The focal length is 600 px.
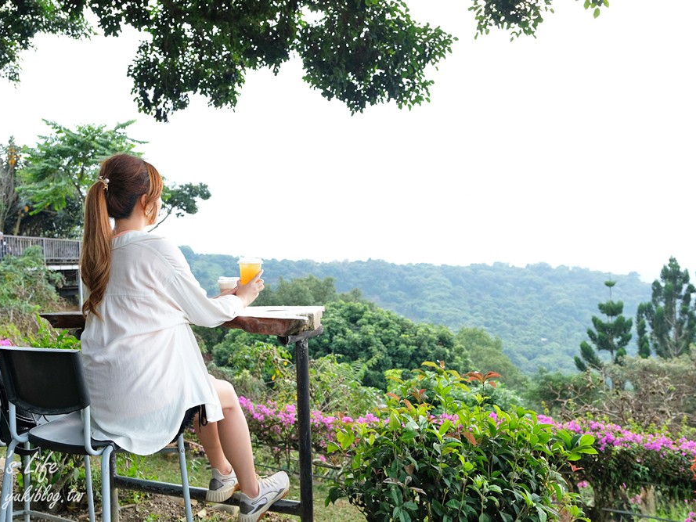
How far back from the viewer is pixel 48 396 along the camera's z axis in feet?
3.50

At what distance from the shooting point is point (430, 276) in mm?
24099

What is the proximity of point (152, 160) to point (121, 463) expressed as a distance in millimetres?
1090

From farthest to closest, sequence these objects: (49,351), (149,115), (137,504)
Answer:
(149,115)
(137,504)
(49,351)

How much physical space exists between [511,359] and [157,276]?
58.5 feet

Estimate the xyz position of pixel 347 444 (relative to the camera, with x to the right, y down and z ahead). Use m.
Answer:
(0.00, 0.40, 1.32)

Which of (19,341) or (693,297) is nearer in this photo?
(19,341)

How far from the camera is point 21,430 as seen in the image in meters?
1.19

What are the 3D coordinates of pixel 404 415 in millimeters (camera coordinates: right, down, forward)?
(127, 348, 1353)

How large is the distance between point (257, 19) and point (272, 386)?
3246 millimetres

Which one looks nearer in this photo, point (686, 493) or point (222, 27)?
point (686, 493)

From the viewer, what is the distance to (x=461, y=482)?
128 centimetres

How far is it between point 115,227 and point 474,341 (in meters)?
15.2

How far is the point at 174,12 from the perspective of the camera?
5.11 meters

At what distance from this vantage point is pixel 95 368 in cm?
119

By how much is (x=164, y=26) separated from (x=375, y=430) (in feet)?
16.0

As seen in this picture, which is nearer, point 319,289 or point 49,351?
point 49,351

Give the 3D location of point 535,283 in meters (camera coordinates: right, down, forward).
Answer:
(7.78, 0.94, 24.95)

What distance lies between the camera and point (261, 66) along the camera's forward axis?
5903 mm

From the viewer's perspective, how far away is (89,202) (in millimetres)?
1259

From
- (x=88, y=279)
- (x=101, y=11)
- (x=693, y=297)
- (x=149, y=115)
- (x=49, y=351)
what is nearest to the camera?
(x=49, y=351)

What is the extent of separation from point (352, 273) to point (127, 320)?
2206 centimetres

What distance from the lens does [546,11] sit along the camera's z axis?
4.90 meters
